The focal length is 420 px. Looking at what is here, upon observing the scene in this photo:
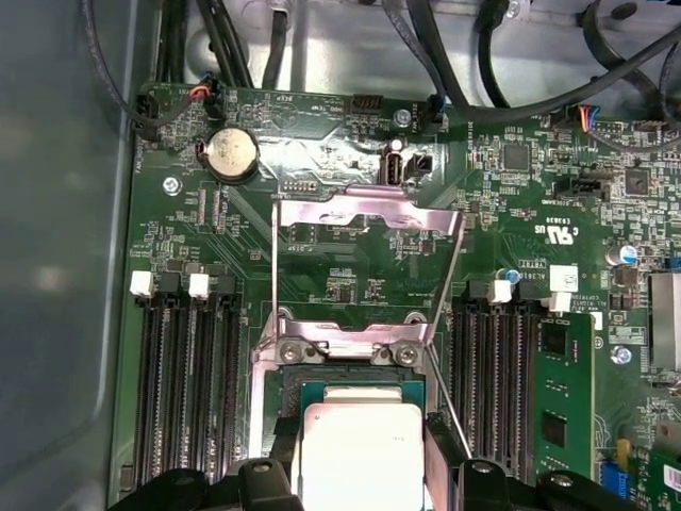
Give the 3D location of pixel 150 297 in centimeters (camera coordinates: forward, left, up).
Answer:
(15.5, 6.9, -1.4)

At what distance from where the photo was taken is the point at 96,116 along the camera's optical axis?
5.71 inches

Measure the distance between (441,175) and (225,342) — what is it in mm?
114

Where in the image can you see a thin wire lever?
[275, 267]

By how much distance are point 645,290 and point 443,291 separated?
0.096 m

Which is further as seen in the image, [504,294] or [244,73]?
[244,73]

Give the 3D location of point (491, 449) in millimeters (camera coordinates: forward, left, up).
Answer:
(171, -62, -78)

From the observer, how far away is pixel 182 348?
6.46 inches

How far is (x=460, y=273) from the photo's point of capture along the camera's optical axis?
0.590ft

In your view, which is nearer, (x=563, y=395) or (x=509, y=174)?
(x=563, y=395)

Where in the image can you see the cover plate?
[367,202]

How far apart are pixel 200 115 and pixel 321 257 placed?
0.078 m

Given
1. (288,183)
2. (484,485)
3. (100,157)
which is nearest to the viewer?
(484,485)

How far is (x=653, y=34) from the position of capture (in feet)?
0.702

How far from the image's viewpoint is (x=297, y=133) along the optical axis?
17.8 centimetres

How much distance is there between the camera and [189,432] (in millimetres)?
163

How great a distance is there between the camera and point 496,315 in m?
0.173

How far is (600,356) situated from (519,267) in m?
0.053

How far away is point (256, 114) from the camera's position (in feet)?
0.581
